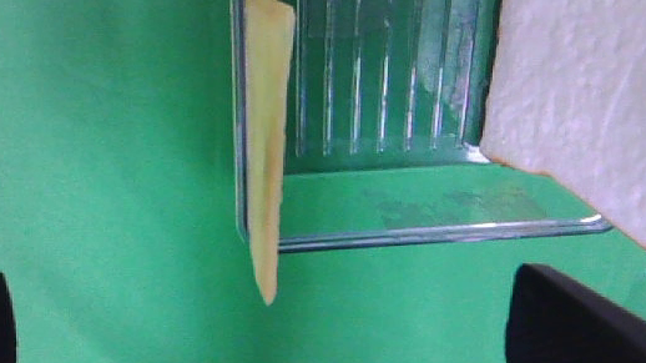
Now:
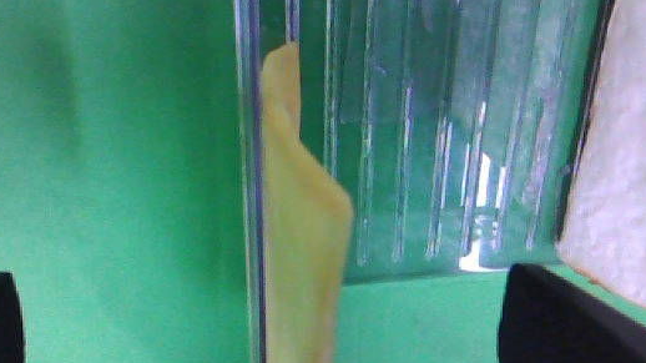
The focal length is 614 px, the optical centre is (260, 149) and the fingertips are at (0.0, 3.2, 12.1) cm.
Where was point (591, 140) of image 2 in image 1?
[499, 53]
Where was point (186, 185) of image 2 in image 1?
[190, 84]
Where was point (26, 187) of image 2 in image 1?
[70, 79]
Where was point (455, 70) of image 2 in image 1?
out of view
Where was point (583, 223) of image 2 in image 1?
[495, 120]
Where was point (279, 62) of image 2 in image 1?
out of view
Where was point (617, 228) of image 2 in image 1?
[517, 117]
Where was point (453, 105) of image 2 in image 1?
[394, 25]
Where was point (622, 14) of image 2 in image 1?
out of view
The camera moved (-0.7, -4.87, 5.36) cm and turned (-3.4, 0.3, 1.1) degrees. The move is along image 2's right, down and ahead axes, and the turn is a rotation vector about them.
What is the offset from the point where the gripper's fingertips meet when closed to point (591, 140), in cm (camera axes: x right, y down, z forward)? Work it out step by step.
Same point in image 1: (499, 53)
Lens distortion: small
With the camera's turn undone = (499, 53) rotated by (3.4, -0.3, -1.1) degrees = (496, 11)
Parallax in y = 11 - 140 = -129 px
Pixels from centre = 11 - 149 = -138 px
Depth = (focal length × move down - pixels from centre × move ahead) / parallax = (614 × (-4.87) - (-138) × 5.36) / (-129) = (-2990.18 - (-739.68)) / (-129) = -2250.5 / (-129) = 17.4 cm
Right of the camera = (x - centre x) × depth / focal length = (591 - 260) × 17.4 / 614 = 9.4 cm
Down from the camera = (y - centre y) × depth / focal length = (140 - 149) × 17.4 / 614 = -0.3 cm
From the fingertips = (right, down, depth) - fingertips = (9.4, -0.3, 17.4) - (0.0, 3.2, 12.1) = (9.4, -3.5, 5.3) cm
Between the fingers? no
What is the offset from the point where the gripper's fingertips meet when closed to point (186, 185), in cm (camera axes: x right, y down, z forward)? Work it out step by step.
Same point in image 1: (190, 84)
Lens distortion: small
With the camera's turn undone = (190, 84) rotated by (3.4, -0.3, -1.1) degrees = (185, 48)
Parallax in y = 48 - 185 = -137 px
Pixels from centre = 48 - 149 = -101 px
Depth = (focal length × move down - pixels from centre × move ahead) / parallax = (614 × (-4.87) - (-101) × 5.36) / (-137) = (-2990.18 - (-541.36)) / (-137) = -2448.82 / (-137) = 17.9 cm
Right of the camera = (x - centre x) × depth / focal length = (186 - 260) × 17.9 / 614 = -2.2 cm
Down from the camera = (y - centre y) × depth / focal length = (185 - 149) × 17.9 / 614 = 1.0 cm
From the fingertips = (right, down, depth) - fingertips = (-2.2, 1.0, 17.9) - (0.0, 3.2, 12.1) = (-2.2, -2.2, 5.8) cm
Between the fingers? no
